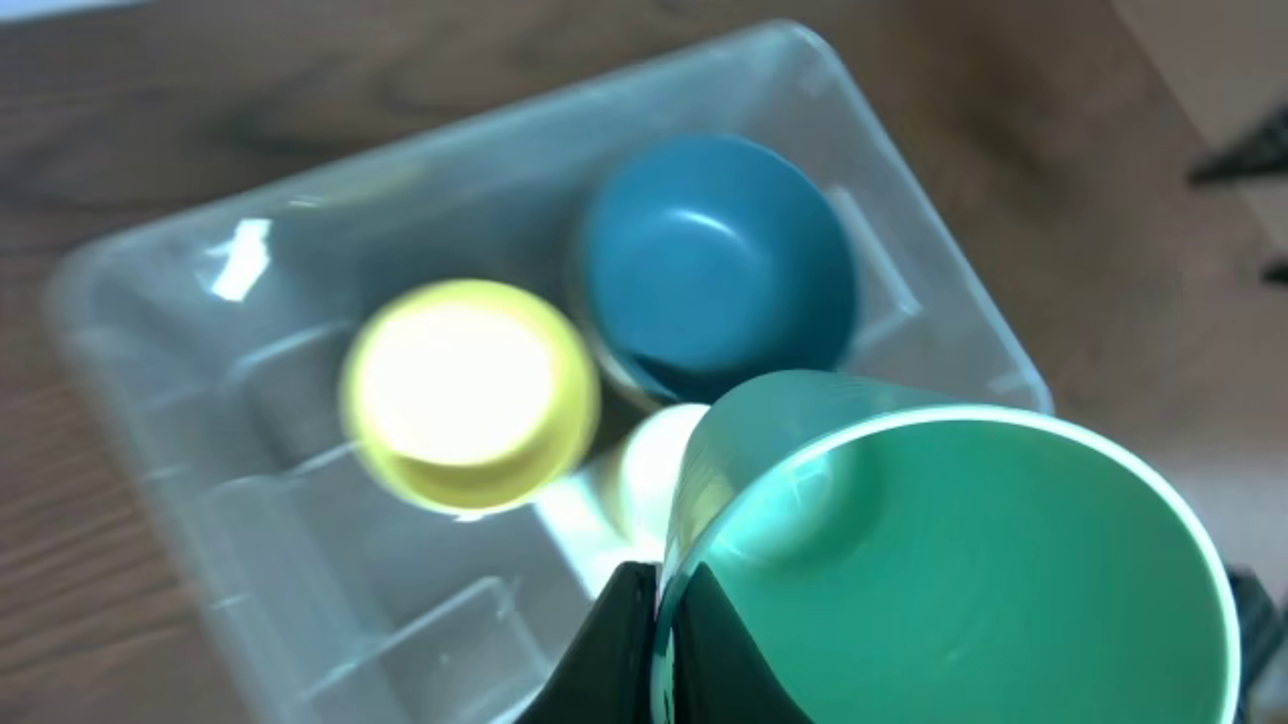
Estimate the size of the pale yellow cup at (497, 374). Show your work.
Real size ~ 12.1 cm
Edges: (367, 465), (570, 324)
Size in pixels = sqrt((570 - 367)**2 + (465 - 324)**2) = 247 px
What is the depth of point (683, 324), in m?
0.416
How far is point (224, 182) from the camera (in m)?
0.384
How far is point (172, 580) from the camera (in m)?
0.326
